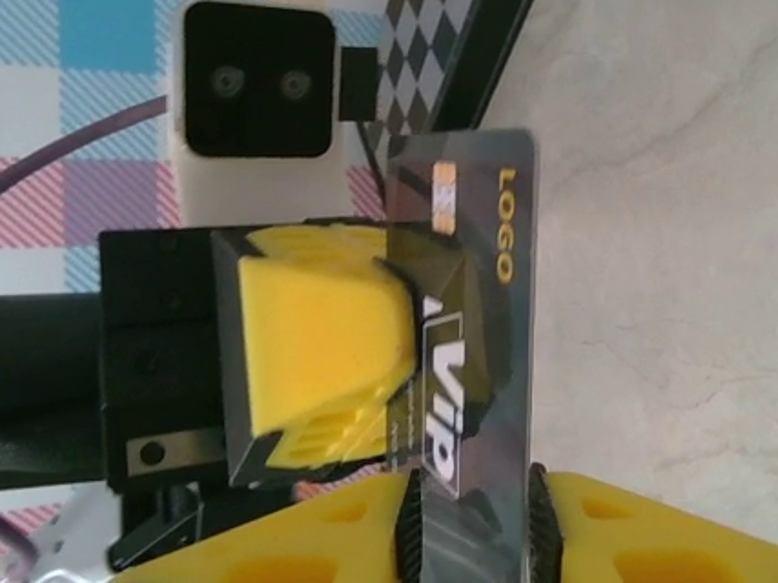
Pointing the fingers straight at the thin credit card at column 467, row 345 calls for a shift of zero centimetres left and one centimetre up.
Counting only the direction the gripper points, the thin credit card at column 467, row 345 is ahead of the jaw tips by two centimetres.
